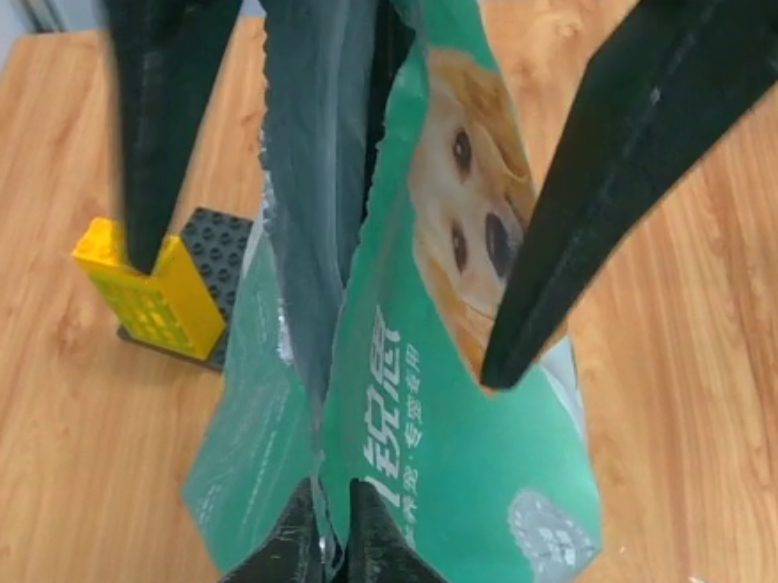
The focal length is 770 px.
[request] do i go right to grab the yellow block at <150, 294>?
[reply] no
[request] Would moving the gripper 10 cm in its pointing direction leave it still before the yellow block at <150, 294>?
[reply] yes
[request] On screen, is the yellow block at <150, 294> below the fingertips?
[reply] no
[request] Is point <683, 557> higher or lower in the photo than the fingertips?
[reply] lower
